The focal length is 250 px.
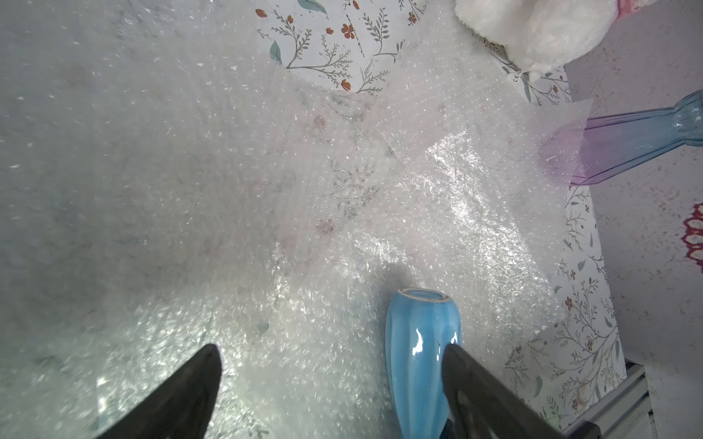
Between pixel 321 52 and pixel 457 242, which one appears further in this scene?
pixel 457 242

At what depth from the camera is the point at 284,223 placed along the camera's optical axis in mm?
203

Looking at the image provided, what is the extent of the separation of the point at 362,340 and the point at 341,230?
3.68 inches

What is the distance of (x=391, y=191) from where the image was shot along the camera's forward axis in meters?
0.253

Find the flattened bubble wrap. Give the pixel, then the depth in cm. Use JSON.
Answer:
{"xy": [228, 171], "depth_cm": 19.1}

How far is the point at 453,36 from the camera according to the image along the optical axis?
1.080ft

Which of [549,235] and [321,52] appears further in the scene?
[549,235]

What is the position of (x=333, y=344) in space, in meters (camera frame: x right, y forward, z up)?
(-0.001, 0.207, -0.100)

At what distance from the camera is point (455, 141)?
0.998 ft

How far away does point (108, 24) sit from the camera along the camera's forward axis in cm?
17.1

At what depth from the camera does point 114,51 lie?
0.559 ft

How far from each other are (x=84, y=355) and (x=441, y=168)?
333 mm

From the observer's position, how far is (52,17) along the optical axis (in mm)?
159

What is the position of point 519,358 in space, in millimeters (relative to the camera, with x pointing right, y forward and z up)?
(229, 303, -164)

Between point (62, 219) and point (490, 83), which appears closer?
point (62, 219)

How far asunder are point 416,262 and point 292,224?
0.440 ft

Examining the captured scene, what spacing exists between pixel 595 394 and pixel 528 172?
1.079 feet

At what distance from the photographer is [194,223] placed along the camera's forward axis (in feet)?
0.580
